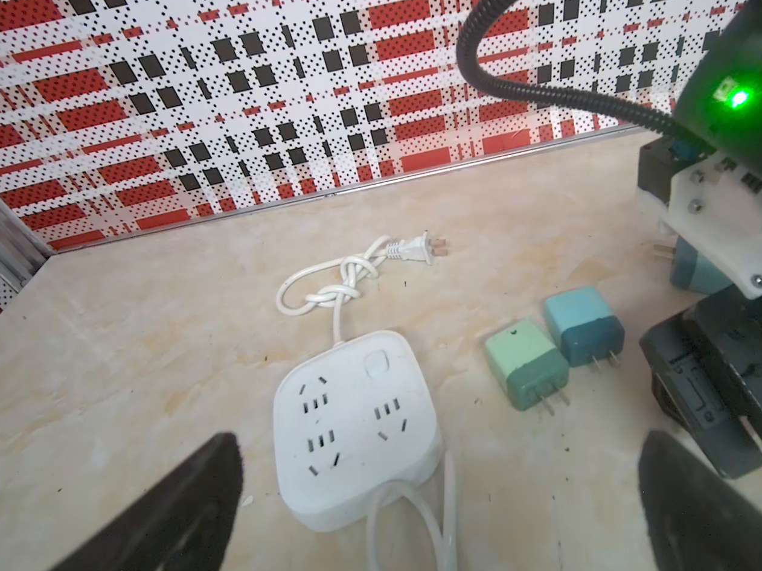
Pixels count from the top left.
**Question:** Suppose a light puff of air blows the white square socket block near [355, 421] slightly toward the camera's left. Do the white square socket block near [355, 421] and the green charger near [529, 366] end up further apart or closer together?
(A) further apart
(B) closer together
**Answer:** A

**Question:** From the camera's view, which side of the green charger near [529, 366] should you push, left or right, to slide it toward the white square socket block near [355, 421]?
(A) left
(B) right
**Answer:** B

